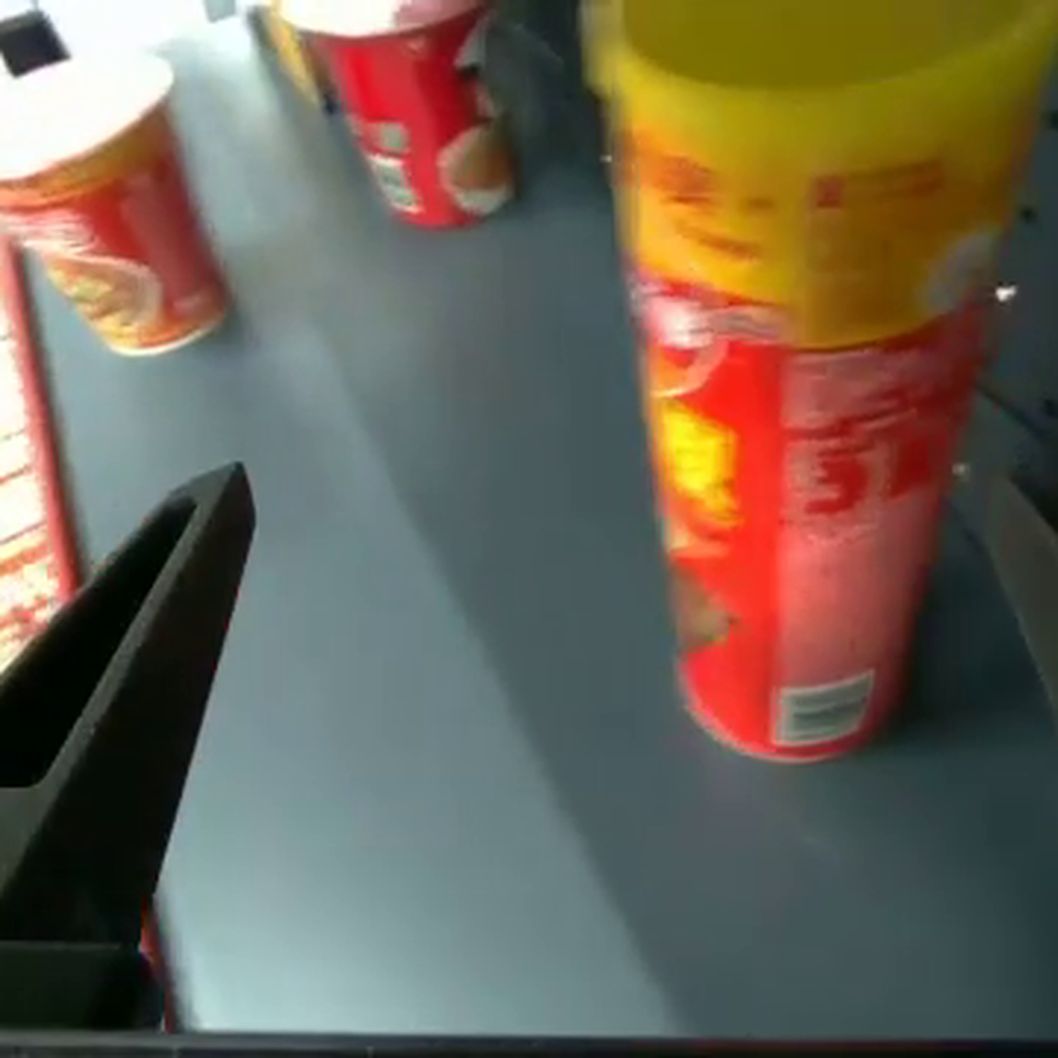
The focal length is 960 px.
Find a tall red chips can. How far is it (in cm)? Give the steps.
Position in the image: (77, 142)
Endpoints: (13, 232), (187, 188)
Apparent span = sqrt((187 - 13)^2 + (232 - 188)^2) = 179 px
Physical span ≈ 7.1 cm
Distance = focal length * physical span / apparent span = 960 * 7.1 / 179 = 38.1 cm
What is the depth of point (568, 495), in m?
0.38
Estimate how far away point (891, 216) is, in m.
0.15
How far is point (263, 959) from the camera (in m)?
0.28
